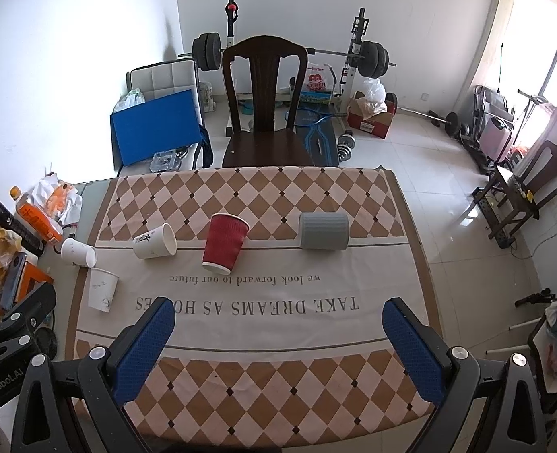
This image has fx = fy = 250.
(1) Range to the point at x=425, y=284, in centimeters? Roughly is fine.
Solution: 51 centimeters
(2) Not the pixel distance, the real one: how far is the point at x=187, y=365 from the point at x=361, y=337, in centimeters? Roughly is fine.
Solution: 35 centimeters
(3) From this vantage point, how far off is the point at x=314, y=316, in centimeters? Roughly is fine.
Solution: 47 centimeters
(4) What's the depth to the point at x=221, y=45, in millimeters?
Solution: 1579 millimeters
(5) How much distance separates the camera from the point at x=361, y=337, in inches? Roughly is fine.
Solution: 18 inches
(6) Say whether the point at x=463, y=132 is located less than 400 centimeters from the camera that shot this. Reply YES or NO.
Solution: YES
